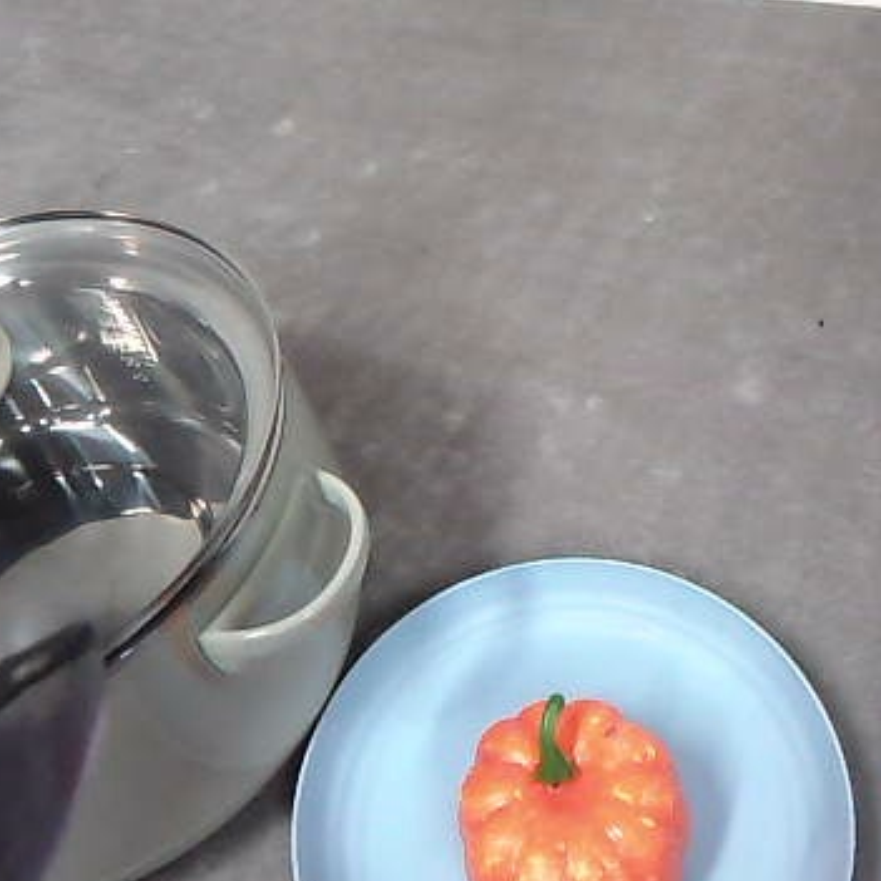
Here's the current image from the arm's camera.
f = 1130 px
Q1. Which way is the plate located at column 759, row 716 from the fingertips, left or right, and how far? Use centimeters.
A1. right 9.9

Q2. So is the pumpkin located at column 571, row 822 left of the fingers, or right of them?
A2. right

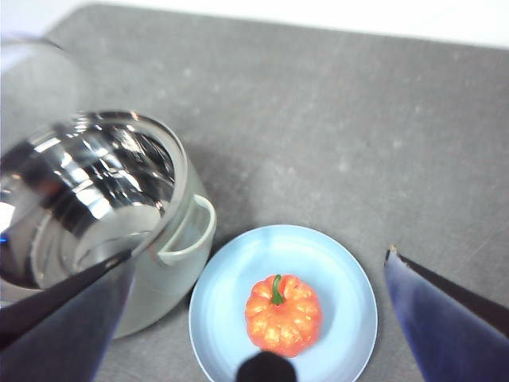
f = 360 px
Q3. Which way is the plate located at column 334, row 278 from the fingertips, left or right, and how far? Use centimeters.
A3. right 8.5

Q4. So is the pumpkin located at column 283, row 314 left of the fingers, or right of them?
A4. right

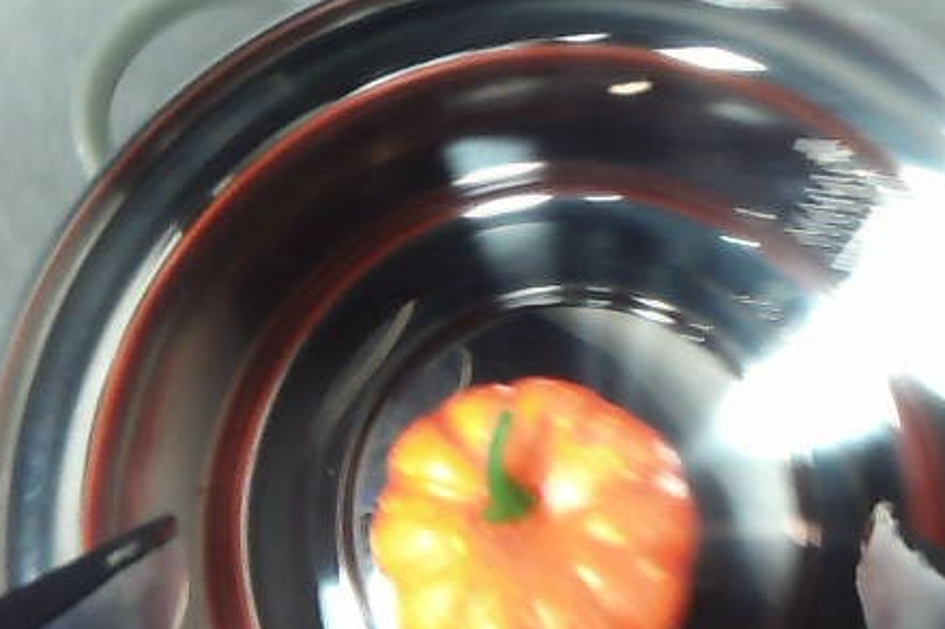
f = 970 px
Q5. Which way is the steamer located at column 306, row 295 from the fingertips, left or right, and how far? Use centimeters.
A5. left 5.7

